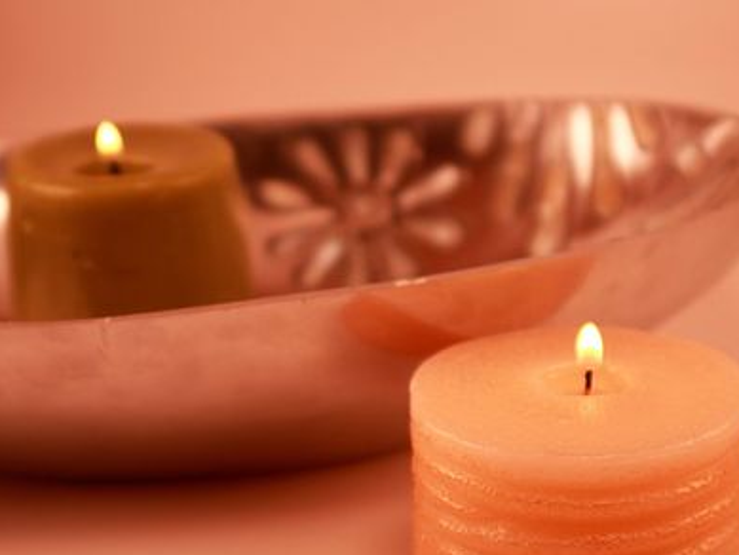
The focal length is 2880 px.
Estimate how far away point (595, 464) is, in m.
0.566
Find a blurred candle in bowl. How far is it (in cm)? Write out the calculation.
Pixel: (124, 223)
Edges: (8, 234), (234, 211)
Size in the image = √((234 - 8)² + (234 - 211)²) = 227 px
Real size ≈ 5.7 cm
Distance = focal length · real size / size in the image = 2880 · 5.7 / 227 = 72.3 cm
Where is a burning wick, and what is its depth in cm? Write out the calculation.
Pixel: (589, 352)
Edges: (589, 322), (589, 394)
Size in the image = 394 - 322 = 72 px
Real size ≈ 1.5 cm
Distance = focal length · real size / size in the image = 2880 · 1.5 / 72 = 60.0 cm
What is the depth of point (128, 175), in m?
0.732
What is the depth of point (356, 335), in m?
0.640
